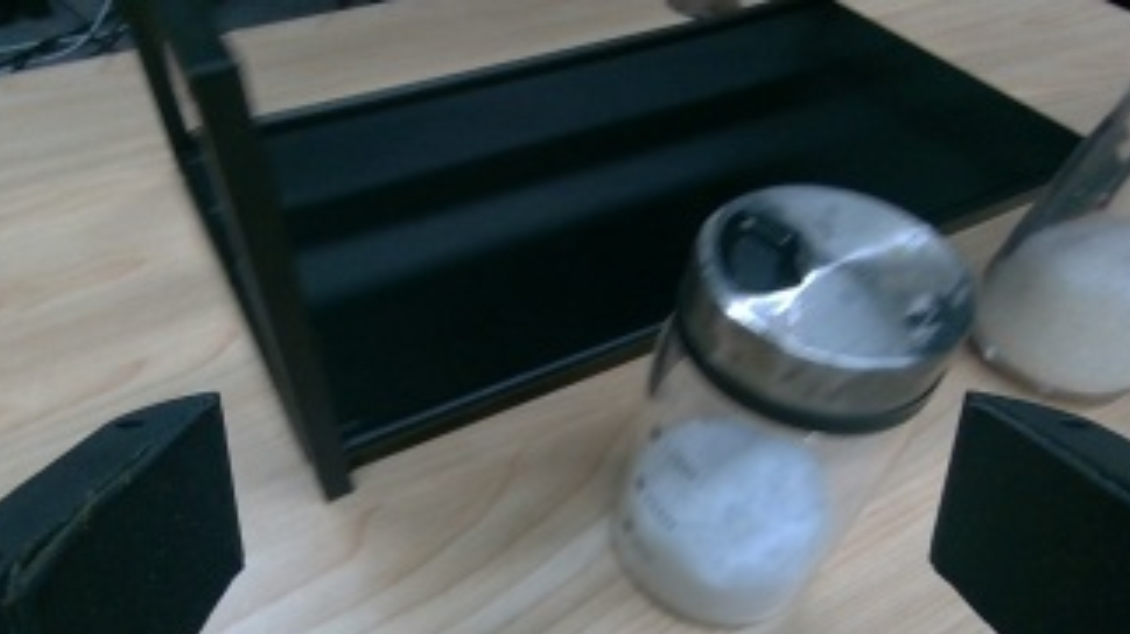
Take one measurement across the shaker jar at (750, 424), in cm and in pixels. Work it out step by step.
Real span ≈ 11.0 cm
Edges: (651, 594), (879, 204)
Apparent span = √((879 - 651)² + (594 - 204)²) = 452 px
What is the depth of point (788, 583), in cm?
19.3
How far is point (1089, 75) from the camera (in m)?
0.452
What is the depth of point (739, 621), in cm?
20.2
